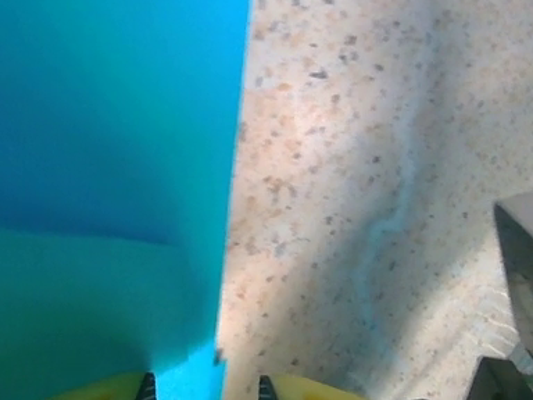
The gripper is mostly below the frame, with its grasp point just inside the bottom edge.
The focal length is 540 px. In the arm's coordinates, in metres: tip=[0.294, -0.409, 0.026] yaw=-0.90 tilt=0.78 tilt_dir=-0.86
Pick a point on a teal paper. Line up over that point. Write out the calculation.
Teal paper: at (0, 50)
Where the gripper would land: (171, 369)
Error right in the image ≈ -0.021 m
Error up in the image ≈ 0.060 m
Image right, in the arm's axes = (cos(yaw), sin(yaw)) = (cos(-0.90), sin(-0.90)) = (0.622, -0.783)
Image up, in the arm's axes = (-sin(yaw), cos(yaw)) = (0.783, 0.622)
Move = error right × image right + error up × image up = -0.021 × (0.622, -0.783) + 0.060 × (0.783, 0.622) = (0.034, 0.054) m
Goal = tip + move = (0.294, -0.409) + (0.034, 0.054) = (0.328, -0.355) m
Length of the move = √(0.034² + 0.054²) = 0.064 m
Lined up before the move (within 0.02 m)? 0.064 ≥ 0.02, so no
